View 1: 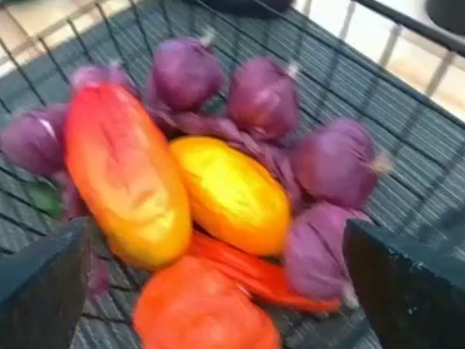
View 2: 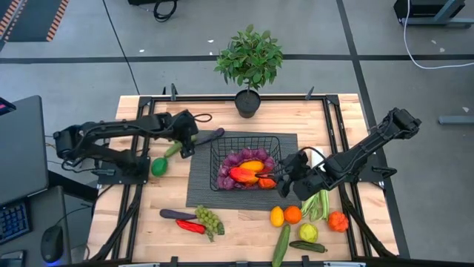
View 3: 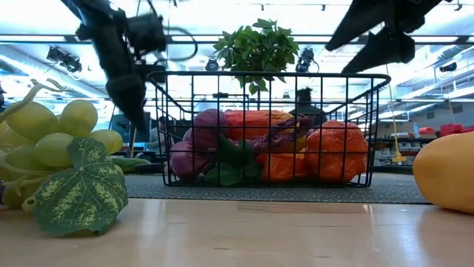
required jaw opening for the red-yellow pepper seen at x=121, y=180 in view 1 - 58 millimetres.
